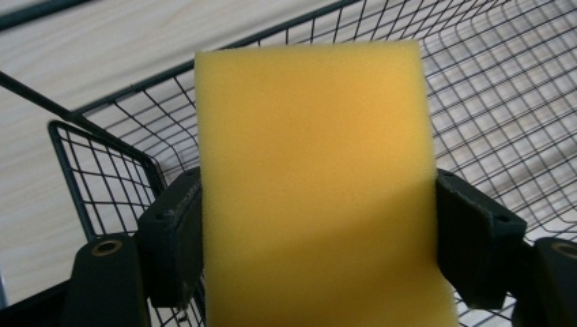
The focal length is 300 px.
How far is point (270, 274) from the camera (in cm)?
7.9
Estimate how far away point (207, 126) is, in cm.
8.0
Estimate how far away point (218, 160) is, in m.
0.080
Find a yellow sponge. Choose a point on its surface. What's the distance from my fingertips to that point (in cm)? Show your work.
Where the fingertips would meet: at (313, 183), depth ≈ 11.4 cm
Yellow sponge: at (313, 184), depth ≈ 8.1 cm
Ahead = object depth - fingertip depth = 8.1 - 11.4 = -3.3 cm
Right of the fingertips ≈ -0.3 cm
Down from the fingertips ≈ -0.2 cm
Total distance = √(ahead² + right² + down²) = √((-3.3)² + (-0.3)² + (-0.2)²) = 3.3 cm
